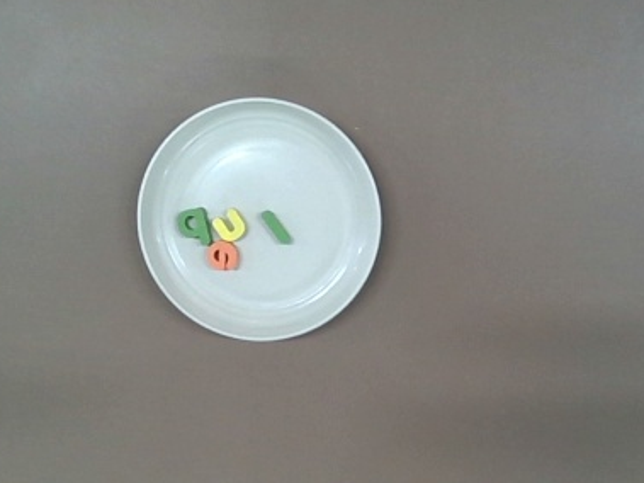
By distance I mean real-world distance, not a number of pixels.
From pixel (463,142) to pixel (383,111) it is 7.1 cm.
The depth of pixel (383,111) is 55.4 cm.
As the crow flies, pixel (172,194) to pixel (291,147) is 10.7 cm.
